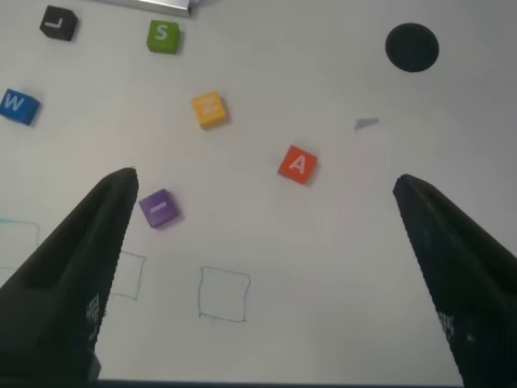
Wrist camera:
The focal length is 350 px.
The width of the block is 1.2in.
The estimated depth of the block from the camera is 14.0in.
